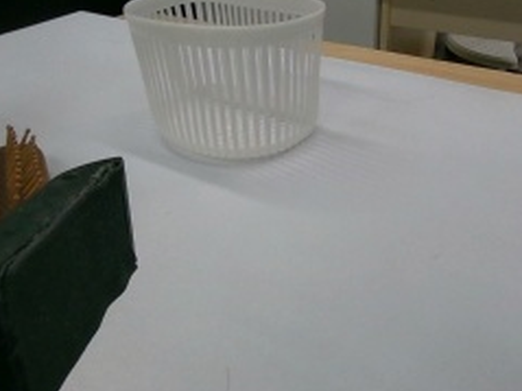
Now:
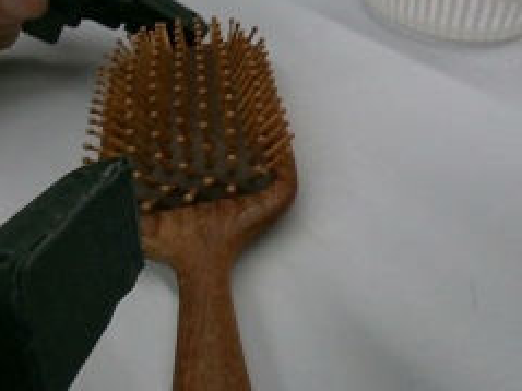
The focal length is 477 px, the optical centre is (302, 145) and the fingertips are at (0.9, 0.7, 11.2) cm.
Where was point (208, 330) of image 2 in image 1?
out of view
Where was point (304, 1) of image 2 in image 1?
[111, 138]
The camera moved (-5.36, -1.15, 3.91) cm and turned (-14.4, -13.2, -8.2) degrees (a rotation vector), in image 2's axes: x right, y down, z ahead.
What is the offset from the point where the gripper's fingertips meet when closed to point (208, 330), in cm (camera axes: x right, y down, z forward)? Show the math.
Match in image 1: out of view, so can't triangulate
Estimated depth ≈ 14.6 cm
Right of the camera = (x - centre x) · depth / focal length = (208 - 302) · 14.6 / 477 = -2.9 cm
Down from the camera = (y - centre y) · depth / focal length = (330 - 145) · 14.6 / 477 = 5.7 cm
From the fingertips = (right, down, depth) - fingertips = (-2.9, 5.7, 14.6) - (0.9, 0.7, 11.2) = (-3.8, 5.0, 3.4) cm
Between the fingers? no
